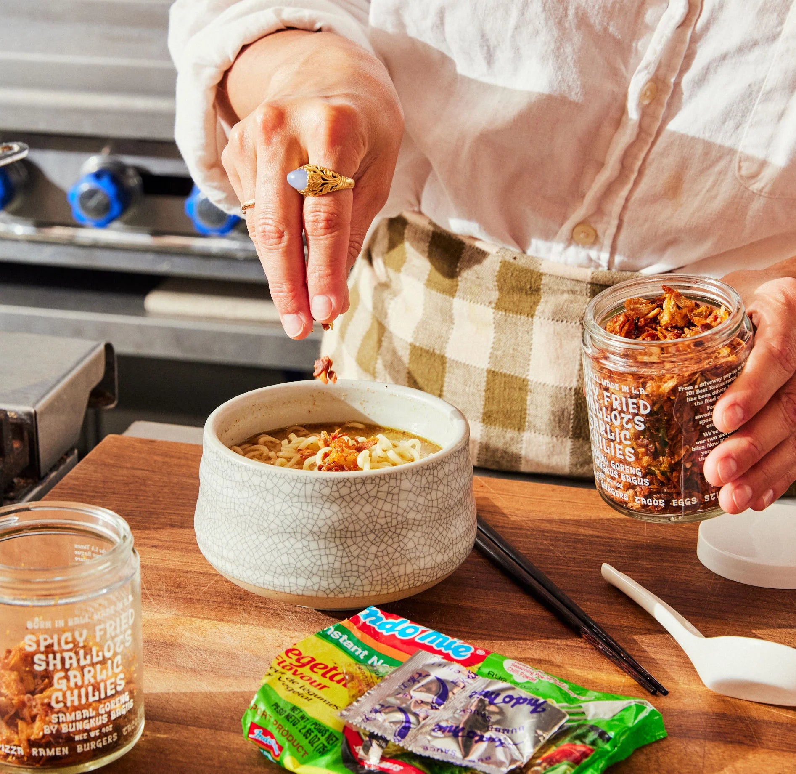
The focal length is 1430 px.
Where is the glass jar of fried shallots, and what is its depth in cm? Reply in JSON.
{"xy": [659, 391], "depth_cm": 59.3}
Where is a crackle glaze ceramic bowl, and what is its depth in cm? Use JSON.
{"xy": [335, 508], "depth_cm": 57.6}
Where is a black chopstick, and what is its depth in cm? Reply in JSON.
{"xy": [560, 603], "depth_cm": 62.1}
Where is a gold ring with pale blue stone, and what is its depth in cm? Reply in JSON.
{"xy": [318, 180], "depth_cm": 63.2}
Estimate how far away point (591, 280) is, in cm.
81.2
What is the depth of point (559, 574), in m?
0.656
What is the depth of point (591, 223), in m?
0.815
